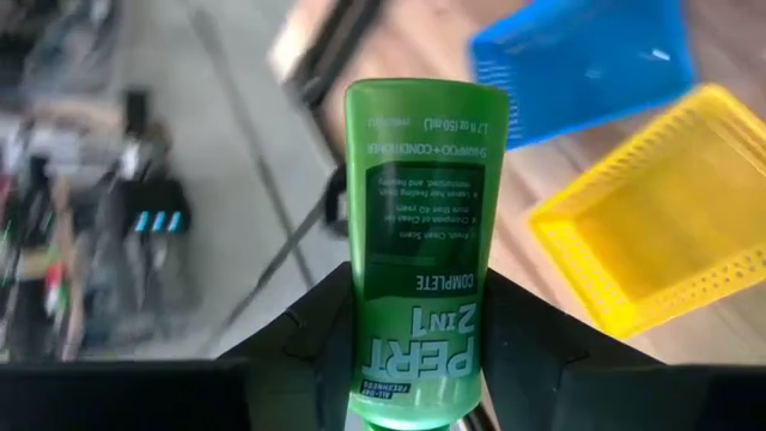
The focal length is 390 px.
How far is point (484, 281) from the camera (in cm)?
8.6
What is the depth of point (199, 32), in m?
2.89
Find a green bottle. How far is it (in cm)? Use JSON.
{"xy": [413, 246], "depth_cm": 7.4}
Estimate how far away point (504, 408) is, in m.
0.08
